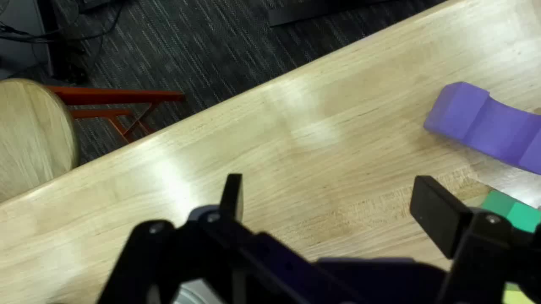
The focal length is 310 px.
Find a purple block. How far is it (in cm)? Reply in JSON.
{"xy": [495, 128], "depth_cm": 21.6}
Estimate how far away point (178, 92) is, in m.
1.340
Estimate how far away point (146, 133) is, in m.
1.390
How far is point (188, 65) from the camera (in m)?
1.318
